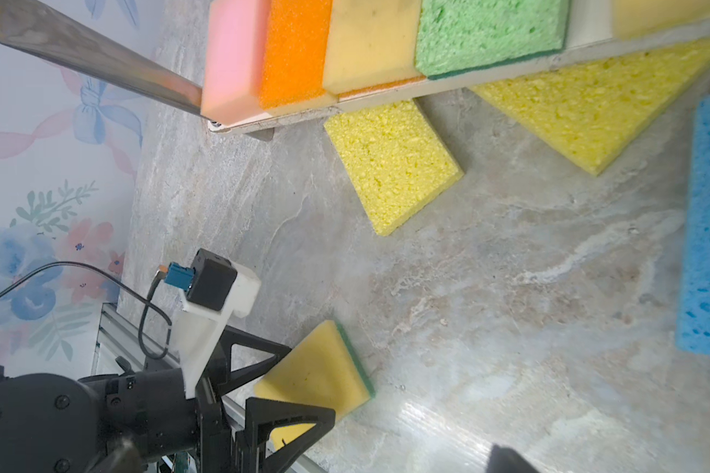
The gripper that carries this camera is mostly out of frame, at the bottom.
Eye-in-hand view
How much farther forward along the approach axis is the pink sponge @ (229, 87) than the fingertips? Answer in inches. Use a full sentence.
Depth-wise, along the approach, the pink sponge @ (229, 87) lies in front of the fingers by 11.0 in.
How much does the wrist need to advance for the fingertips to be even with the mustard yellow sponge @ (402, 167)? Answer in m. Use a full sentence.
Looking down the gripper's axis, the fingertips are behind the mustard yellow sponge @ (402, 167) by 0.229 m.
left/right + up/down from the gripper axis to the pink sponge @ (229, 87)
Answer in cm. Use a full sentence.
The sideways and vertical offset from the gripper's axis to the pink sponge @ (229, 87) is 7.9 cm left and 6.9 cm up.
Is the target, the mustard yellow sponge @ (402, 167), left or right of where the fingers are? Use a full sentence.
To center on the mustard yellow sponge @ (402, 167), the arm must translate right.
